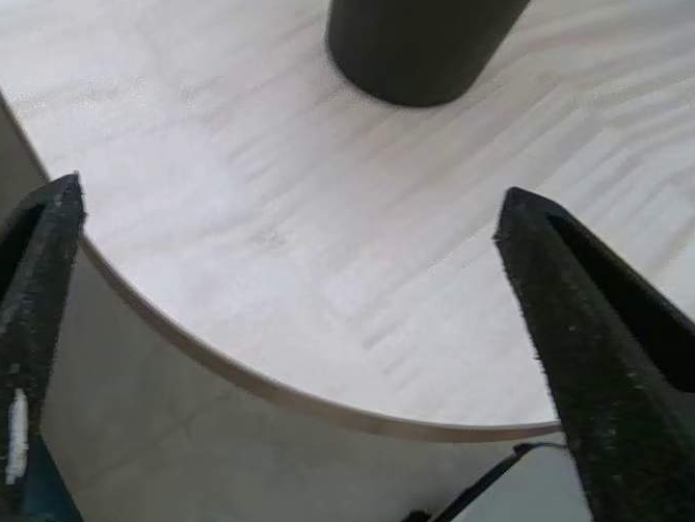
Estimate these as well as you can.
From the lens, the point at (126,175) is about 231 mm away.
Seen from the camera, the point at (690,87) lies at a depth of 304 mm.
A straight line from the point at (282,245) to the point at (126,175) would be 61 mm long.
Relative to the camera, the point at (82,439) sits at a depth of 849 mm.
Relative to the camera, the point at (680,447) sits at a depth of 90 mm.
